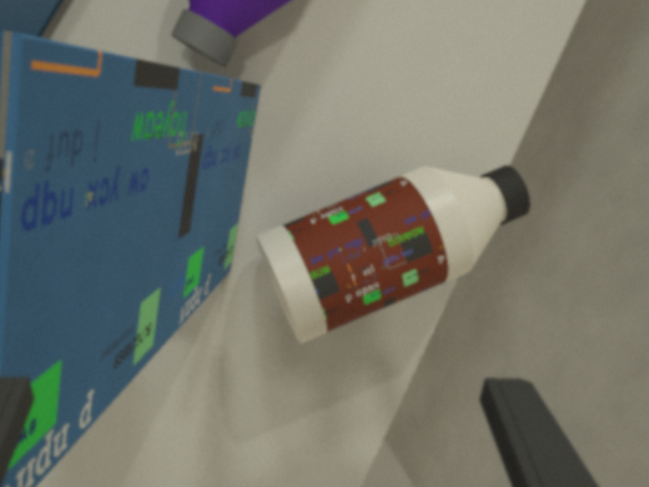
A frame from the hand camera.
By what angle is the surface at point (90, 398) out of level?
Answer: 70 deg
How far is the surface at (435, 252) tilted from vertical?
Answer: 86 deg
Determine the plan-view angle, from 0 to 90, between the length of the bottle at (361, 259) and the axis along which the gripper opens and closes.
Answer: 21 deg
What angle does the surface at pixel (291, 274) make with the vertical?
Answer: 61 deg
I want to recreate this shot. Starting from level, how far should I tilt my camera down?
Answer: 69 deg
